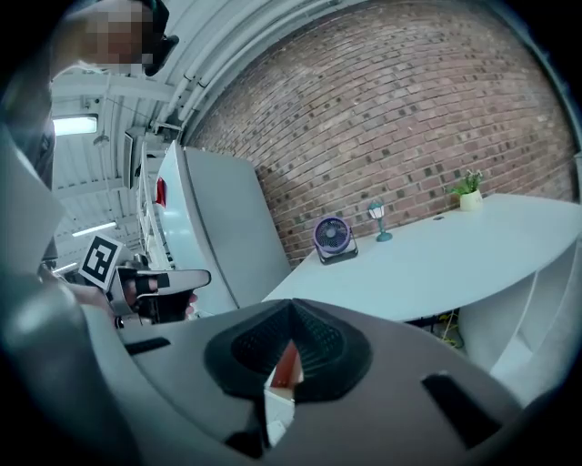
The distance from the camera to pixel x=294, y=259 exceeds that to pixel x=313, y=142 by 27.1 centimetres.
The distance from the camera to pixel x=228, y=151 exceeds that to pixel x=304, y=215 by 19.5 centimetres.
Looking through the camera, pixel x=241, y=124 is about 95.2 centimetres away.
From the viewpoint of this photo, pixel x=279, y=127 is 81.3 centimetres away.
The distance separating pixel x=279, y=127 and pixel x=294, y=259 is roughly 95.5 centimetres.
Pixel x=219, y=126 appears at a camera distance of 107.6 centimetres.
